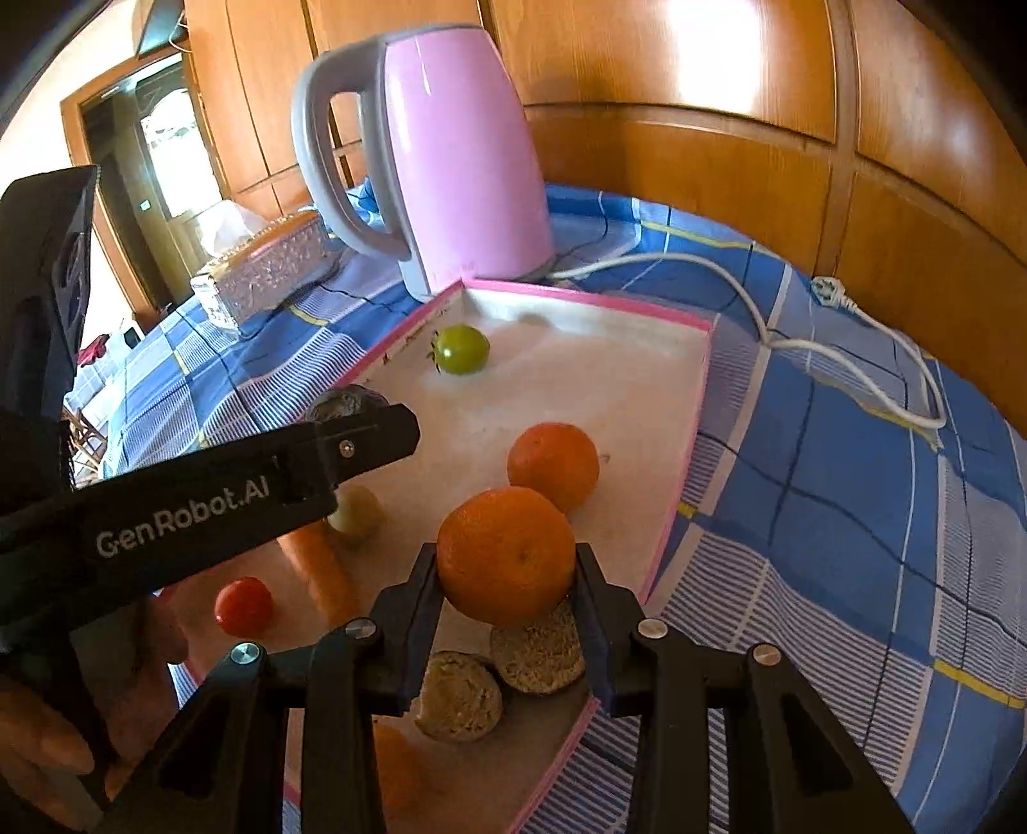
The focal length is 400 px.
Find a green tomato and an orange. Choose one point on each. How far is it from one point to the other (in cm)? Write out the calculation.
Green tomato: at (461, 348), depth ≈ 22.3 cm
Orange: at (508, 555), depth ≈ 9.4 cm
Offset in the image plane ≈ 8.8 cm
Depth offset = 22.3 - 9.4 = 12.9 cm
Straight-line distance = sqrt(offset in the image plane^2 + depth offset^2) = sqrt(8.8^2 + 12.9^2) = 15.6 cm
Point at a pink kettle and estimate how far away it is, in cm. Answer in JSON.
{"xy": [461, 161], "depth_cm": 22.0}
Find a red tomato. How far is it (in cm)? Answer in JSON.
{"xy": [244, 607], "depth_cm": 13.2}
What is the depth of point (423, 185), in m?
0.23
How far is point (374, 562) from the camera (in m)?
0.16
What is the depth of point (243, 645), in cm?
6.2
